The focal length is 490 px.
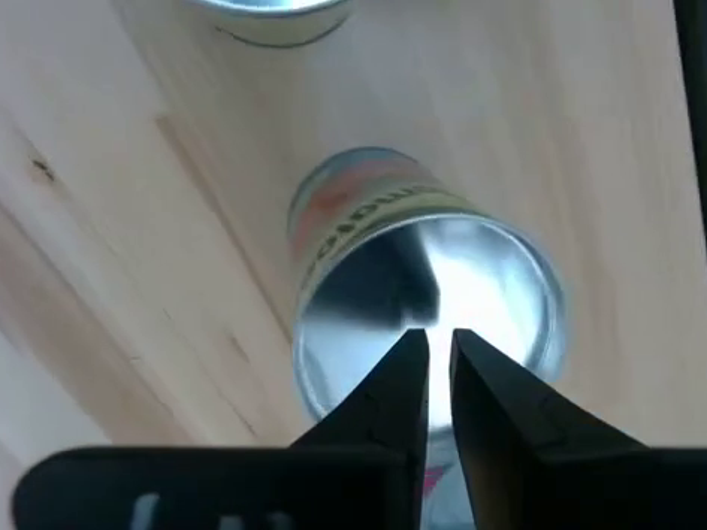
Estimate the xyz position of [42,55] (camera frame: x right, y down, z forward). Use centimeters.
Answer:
(-12.6, -8.5, 21.0)

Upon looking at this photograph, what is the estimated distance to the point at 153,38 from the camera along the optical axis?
0.212 metres

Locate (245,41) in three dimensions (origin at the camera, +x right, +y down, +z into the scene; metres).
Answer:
(-0.045, -0.095, 0.212)

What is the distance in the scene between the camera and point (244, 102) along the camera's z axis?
226mm

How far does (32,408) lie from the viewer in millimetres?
263

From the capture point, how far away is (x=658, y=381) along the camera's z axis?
0.874 feet

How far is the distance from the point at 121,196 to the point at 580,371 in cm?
24.7

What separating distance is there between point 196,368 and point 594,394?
0.721 feet

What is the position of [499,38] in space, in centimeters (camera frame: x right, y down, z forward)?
(5.8, -8.9, 18.8)

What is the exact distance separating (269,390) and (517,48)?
0.214 m

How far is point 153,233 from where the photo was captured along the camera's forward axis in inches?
9.49

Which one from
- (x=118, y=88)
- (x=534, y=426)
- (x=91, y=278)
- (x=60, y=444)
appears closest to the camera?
(x=534, y=426)

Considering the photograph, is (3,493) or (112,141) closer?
(112,141)

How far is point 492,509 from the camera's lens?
3.11 inches

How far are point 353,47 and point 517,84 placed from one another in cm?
6.8

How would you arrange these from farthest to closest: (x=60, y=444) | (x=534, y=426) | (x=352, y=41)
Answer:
(x=60, y=444)
(x=352, y=41)
(x=534, y=426)

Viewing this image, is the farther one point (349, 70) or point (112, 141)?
point (112, 141)

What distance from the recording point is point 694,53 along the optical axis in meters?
0.223

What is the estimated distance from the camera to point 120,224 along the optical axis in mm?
238

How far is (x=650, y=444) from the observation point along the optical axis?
0.933 ft

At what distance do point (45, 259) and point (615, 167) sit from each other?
0.267m

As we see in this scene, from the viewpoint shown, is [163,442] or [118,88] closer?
[118,88]

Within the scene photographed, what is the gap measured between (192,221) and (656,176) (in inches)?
8.77
